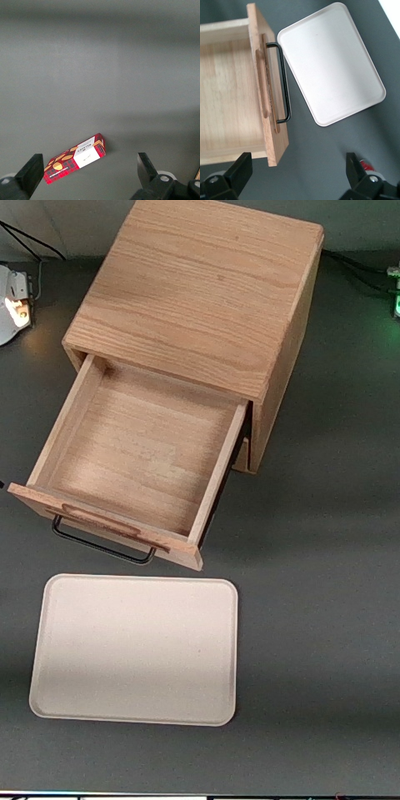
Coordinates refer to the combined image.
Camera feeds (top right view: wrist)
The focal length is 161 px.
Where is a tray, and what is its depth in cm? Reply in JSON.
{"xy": [333, 62], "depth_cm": 58.3}
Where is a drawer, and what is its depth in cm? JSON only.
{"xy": [214, 87], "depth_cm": 39.9}
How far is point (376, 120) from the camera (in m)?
0.58
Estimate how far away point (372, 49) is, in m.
0.57
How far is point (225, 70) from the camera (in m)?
0.40
